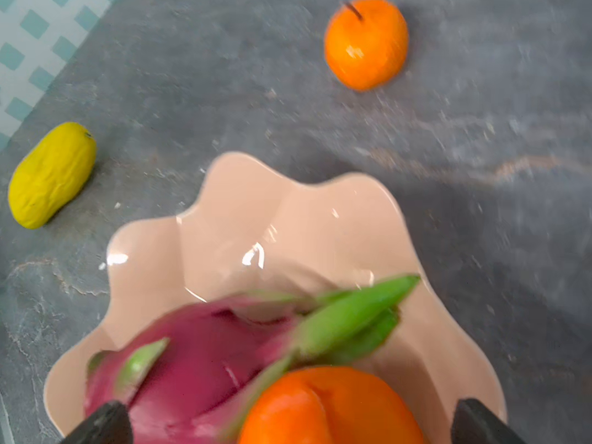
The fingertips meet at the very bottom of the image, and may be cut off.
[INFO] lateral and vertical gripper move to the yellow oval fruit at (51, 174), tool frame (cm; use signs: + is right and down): [-24.3, 4.9]
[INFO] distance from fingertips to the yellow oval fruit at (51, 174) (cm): 39.1
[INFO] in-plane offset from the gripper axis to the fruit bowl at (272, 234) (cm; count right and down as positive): [-0.9, 2.9]
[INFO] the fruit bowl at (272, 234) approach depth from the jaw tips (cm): 14.6
